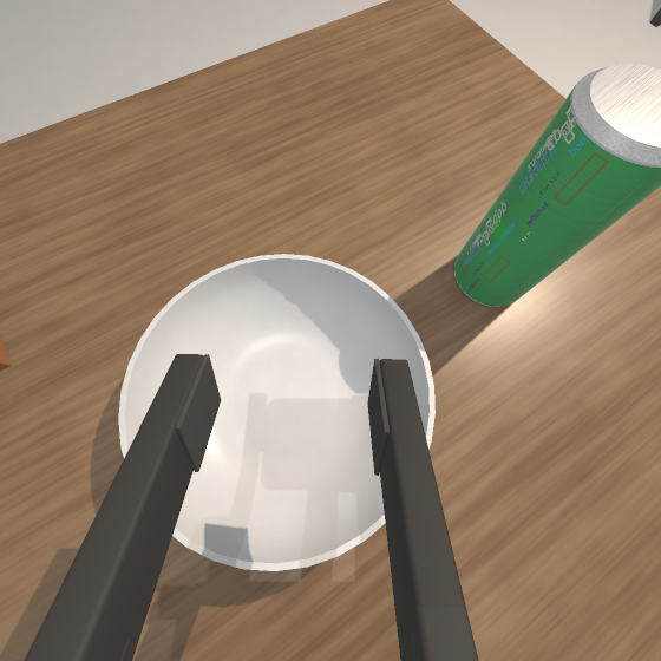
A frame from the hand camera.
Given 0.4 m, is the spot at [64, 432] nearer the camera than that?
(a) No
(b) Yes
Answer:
b
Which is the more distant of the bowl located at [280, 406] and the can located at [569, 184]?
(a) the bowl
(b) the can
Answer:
a
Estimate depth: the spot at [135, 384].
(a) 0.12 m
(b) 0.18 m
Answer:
b
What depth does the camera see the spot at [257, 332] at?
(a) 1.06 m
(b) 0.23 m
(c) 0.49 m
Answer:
b
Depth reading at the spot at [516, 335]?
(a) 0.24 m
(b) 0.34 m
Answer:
a
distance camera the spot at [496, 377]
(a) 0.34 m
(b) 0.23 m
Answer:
b
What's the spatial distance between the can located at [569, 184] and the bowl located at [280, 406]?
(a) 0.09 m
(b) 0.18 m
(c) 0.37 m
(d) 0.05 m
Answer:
b
